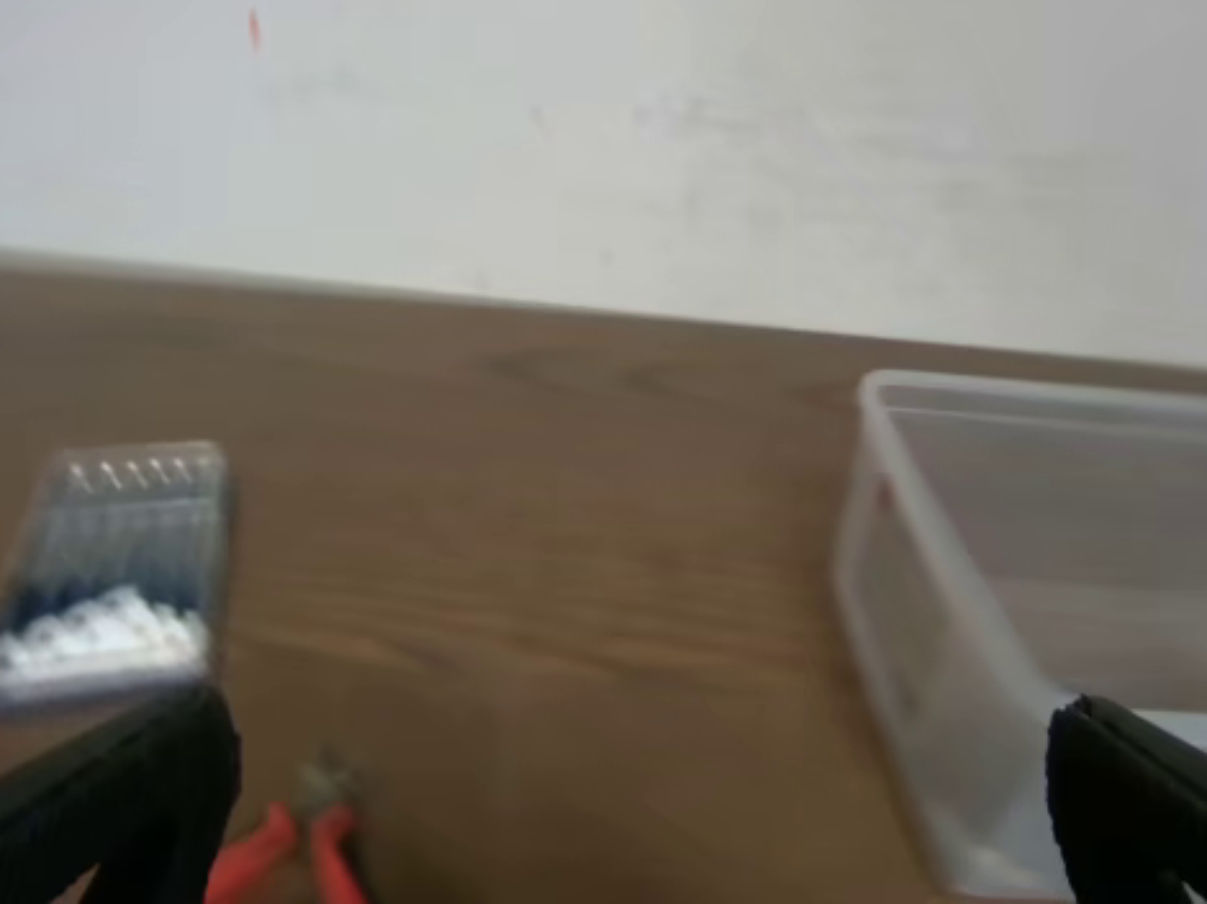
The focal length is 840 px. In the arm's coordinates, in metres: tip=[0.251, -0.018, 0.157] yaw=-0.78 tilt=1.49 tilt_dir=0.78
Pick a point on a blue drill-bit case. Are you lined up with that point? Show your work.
Blue drill-bit case: at (93, 633)
Spot straight below the gripper: below the picture
Gap right in the picture ≈ -0.183 m
Gap up in the picture ≈ 0.158 m
Picture right, in the arm's axes = (cos(yaw), sin(yaw)) = (cos(-0.78), sin(-0.78)) = (0.711, -0.703)
Picture up, in the arm's axes = (-sin(yaw), cos(yaw)) = (0.703, 0.711)
Move = gap right × picture right + gap up × picture up = -0.183 × (0.711, -0.703) + 0.158 × (0.703, 0.711) = (-0.019, 0.241) m
New position = tip + move = (0.251, -0.018) + (-0.019, 0.241) = (0.232, 0.223) m
Length of the move = √((-0.019)² + 0.241²) = 0.242 m
Lined up (within 0.02 m)? 0.242 ≥ 0.02, so no
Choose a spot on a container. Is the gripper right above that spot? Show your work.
Container: at (1167, 553)
Spot straight below the gripper: below the picture
Gap right in the picture ≈ 0.270 m
Gap up in the picture ≈ 0.253 m
Picture right, in the arm's axes = (cos(yaw), sin(yaw)) = (cos(-0.78), sin(-0.78)) = (0.711, -0.703)
Picture up, in the arm's axes = (-sin(yaw), cos(yaw)) = (0.703, 0.711)
Move = gap right × picture right + gap up × picture up = 0.270 × (0.711, -0.703) + 0.253 × (0.703, 0.711) = (0.370, -0.010) m
New position = tip + move = (0.251, -0.018) + (0.370, -0.010) = (0.621, -0.028) m
Length of the move = √(0.370² + (-0.010)²) = 0.370 m
Lined up (within 0.02 m)? 0.370 ≥ 0.02, so no
